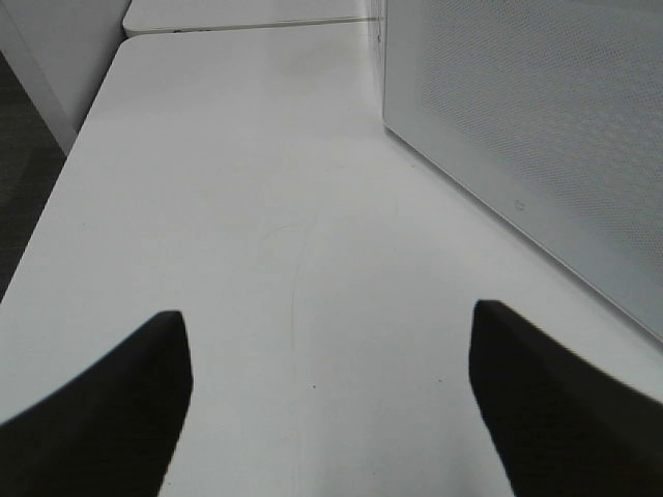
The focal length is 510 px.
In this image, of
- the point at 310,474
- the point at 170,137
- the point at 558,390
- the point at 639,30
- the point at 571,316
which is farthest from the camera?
the point at 170,137

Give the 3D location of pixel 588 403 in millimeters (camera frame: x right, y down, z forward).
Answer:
(38, 26, 76)

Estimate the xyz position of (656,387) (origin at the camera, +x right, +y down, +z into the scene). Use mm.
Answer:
(220, 109, 348)

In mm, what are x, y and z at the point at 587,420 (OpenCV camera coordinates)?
(36, 27, 72)

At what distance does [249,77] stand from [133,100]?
0.14 meters

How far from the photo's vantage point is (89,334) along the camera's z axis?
40.6cm

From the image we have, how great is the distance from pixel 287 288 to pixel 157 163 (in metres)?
0.22

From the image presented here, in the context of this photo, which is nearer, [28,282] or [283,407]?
[283,407]

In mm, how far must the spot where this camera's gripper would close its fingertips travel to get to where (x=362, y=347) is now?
270

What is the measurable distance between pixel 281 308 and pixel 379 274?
0.09 meters

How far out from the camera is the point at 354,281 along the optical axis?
42.2cm

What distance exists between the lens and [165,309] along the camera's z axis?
1.371 ft

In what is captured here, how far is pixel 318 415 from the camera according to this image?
13.88 inches

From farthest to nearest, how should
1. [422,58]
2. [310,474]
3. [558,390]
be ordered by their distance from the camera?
[422,58] > [310,474] > [558,390]

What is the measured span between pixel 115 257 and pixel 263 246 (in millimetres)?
133

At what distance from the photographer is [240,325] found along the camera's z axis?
0.40 metres

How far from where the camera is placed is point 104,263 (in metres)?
0.46

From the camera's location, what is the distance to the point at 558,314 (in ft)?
1.28

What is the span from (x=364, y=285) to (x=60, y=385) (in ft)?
0.78

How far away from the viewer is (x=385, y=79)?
1.629 feet

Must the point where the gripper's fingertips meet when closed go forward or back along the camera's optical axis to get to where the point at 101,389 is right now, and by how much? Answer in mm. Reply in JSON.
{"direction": "back", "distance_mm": 36}

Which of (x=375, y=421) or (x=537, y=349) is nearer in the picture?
(x=537, y=349)

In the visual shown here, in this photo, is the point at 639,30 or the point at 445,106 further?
the point at 445,106

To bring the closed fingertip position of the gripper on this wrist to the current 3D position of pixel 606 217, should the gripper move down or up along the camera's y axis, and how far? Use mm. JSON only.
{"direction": "up", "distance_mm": 37}

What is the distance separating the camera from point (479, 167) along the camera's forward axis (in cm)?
43.8

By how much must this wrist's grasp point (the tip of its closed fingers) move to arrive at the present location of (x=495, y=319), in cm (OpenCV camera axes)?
(3.5, -1.2, -1.4)

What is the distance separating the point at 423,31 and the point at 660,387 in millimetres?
314
